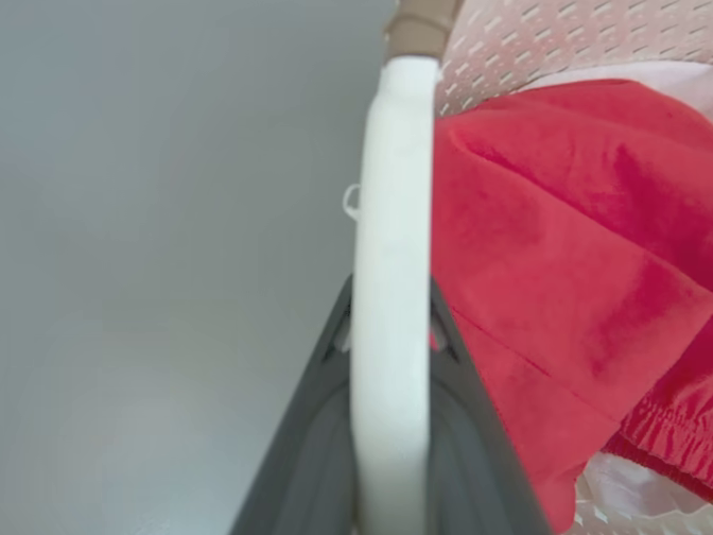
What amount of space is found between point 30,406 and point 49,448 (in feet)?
0.070

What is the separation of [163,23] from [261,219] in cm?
9.2

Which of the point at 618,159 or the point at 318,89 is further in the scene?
the point at 318,89

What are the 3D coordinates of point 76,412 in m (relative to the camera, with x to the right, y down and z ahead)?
(-0.125, 0.065, 0.234)

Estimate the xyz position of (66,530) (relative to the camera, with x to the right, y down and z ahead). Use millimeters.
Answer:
(-133, 121, 240)

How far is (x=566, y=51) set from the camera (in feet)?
0.565

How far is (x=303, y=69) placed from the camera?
0.230 metres

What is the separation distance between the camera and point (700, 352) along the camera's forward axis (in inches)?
6.22

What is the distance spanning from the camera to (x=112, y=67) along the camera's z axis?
0.716 ft

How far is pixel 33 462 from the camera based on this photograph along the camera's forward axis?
234 millimetres

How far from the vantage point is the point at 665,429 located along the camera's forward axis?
168mm

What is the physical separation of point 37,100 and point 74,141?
22 millimetres

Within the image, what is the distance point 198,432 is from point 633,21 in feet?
0.793

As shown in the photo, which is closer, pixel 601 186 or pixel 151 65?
pixel 601 186

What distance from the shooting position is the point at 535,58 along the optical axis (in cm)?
17.2

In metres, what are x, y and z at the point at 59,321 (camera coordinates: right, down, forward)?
(-0.129, 0.023, 0.228)

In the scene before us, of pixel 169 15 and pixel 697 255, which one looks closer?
pixel 697 255

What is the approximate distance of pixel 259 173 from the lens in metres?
0.233

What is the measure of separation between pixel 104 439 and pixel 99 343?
4.5 centimetres

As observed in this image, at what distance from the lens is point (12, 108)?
214 millimetres

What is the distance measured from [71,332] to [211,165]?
96mm
